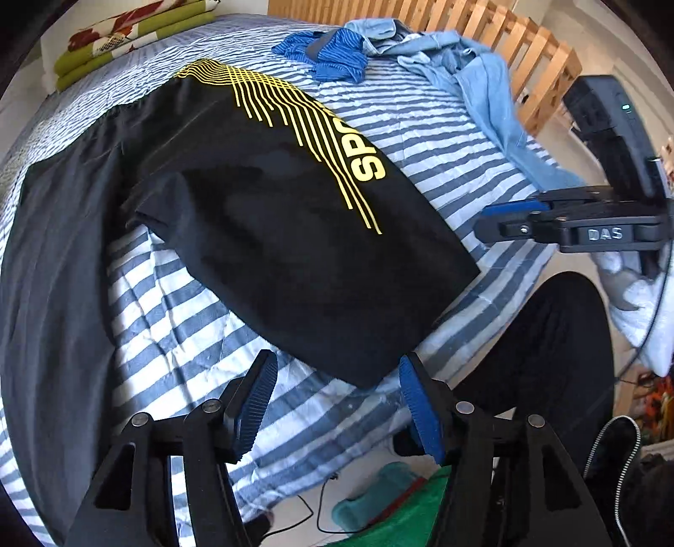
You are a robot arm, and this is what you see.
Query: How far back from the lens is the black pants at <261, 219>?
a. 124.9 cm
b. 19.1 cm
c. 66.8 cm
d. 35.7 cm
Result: b. 19.1 cm
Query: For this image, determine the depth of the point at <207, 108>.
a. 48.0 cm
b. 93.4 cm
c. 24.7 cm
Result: c. 24.7 cm
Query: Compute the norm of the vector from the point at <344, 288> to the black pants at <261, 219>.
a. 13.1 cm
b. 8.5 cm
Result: b. 8.5 cm
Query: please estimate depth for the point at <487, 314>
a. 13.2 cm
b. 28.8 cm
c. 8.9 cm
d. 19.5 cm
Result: d. 19.5 cm
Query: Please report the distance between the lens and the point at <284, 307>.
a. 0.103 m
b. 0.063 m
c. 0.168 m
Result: c. 0.168 m
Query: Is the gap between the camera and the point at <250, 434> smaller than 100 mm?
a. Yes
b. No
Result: a. Yes
